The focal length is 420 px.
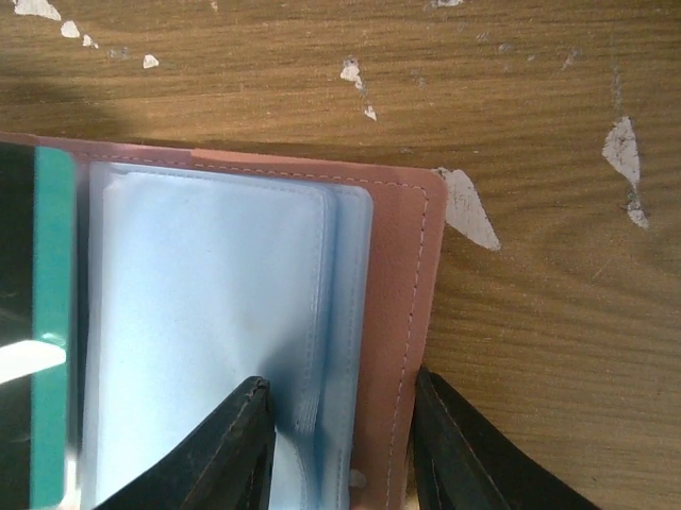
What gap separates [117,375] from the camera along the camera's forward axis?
10.3cm

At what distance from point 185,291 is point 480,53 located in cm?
8.3

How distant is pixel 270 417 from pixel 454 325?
46mm

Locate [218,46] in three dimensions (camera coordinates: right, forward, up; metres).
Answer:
(-0.029, 0.096, 0.049)

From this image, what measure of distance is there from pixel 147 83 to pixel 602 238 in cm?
11.0

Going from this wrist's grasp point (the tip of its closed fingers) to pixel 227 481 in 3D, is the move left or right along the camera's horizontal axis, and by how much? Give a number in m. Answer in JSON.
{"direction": "left", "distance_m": 0.019}

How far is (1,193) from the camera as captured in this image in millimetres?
85

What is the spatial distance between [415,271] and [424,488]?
0.155 ft

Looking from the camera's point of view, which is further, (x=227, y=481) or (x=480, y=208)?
(x=480, y=208)

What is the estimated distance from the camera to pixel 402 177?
9.1 centimetres

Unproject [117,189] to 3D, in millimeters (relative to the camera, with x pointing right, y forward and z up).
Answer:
(-53, 98, 16)

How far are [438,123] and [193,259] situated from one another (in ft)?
0.20

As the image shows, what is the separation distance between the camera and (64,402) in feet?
0.32

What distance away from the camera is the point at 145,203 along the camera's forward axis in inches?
3.79

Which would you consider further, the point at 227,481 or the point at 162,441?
the point at 162,441

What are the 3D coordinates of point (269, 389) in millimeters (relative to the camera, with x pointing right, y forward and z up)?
(-17, 95, -30)

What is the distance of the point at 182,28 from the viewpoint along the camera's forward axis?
3.84 inches

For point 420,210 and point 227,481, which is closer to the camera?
point 227,481

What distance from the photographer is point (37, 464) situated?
0.308 ft

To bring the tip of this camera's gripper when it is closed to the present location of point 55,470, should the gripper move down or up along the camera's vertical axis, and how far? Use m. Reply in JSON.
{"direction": "down", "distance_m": 0.017}

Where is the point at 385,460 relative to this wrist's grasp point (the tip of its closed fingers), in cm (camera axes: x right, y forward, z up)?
(1.0, 0.2, -1.5)

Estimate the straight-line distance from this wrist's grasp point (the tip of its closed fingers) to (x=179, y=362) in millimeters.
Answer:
40

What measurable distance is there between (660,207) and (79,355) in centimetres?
13.8

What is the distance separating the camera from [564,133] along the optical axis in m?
0.09

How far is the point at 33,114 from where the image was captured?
107mm
